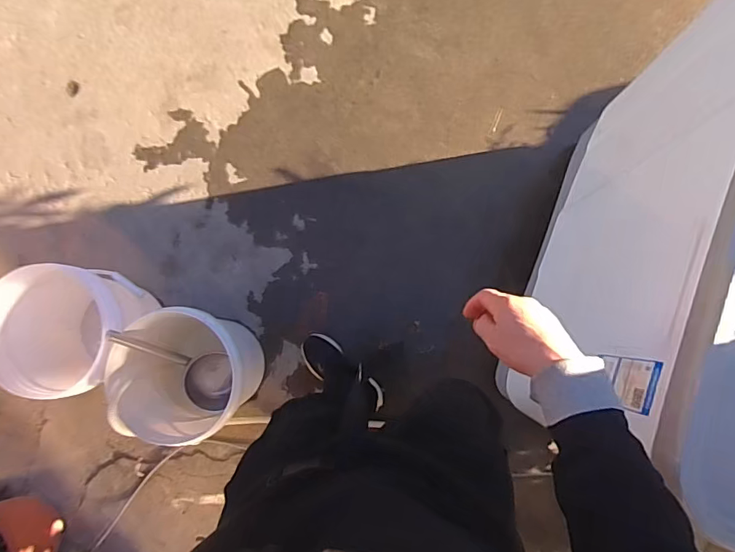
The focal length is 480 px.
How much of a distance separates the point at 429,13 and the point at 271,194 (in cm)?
71.8

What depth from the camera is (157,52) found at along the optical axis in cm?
148.7

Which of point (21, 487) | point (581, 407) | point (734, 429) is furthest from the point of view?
point (21, 487)

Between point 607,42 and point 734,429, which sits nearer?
point 734,429

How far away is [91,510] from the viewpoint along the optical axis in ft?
4.383

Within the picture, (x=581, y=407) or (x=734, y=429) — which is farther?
(x=734, y=429)

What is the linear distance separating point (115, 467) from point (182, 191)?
2.827ft

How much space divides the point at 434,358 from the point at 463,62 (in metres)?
0.879

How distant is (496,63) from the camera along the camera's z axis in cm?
147.9

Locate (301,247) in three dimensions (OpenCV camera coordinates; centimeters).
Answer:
(-20.1, -8.3, 141.8)

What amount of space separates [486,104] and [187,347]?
1101mm

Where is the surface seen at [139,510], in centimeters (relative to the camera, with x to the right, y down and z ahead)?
(-68.2, 69.9, 133.8)

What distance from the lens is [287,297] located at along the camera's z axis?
1.397 meters

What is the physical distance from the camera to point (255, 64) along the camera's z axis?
1.486m

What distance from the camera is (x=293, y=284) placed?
4.592 ft

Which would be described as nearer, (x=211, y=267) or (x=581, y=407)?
(x=581, y=407)

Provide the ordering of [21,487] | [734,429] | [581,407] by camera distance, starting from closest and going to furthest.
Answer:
[581,407] < [734,429] < [21,487]

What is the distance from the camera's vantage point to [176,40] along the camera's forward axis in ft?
4.873

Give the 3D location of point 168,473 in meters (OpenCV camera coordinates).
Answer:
(-0.592, 0.587, 1.346)

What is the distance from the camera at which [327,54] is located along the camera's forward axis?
1.488 m

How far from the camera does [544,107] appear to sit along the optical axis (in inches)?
56.90

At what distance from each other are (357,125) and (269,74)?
1.059 ft

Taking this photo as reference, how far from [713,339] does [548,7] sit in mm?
1312
